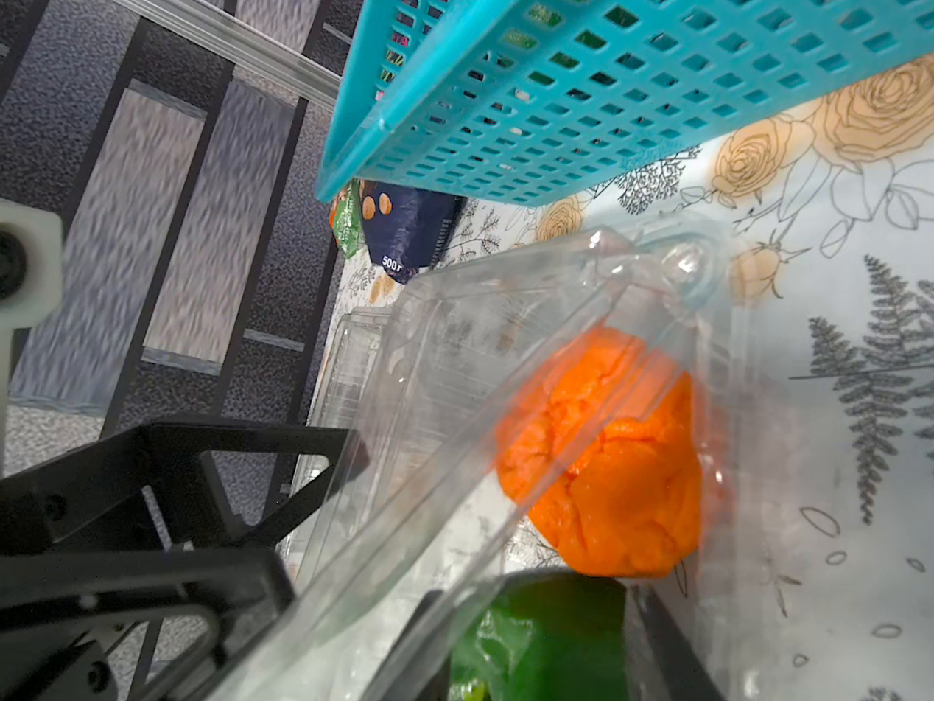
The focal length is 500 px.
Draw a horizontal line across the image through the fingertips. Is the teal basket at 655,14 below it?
no
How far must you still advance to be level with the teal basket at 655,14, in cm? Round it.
7 cm
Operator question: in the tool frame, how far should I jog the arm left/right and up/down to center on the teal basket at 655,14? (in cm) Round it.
3 cm right and 10 cm up
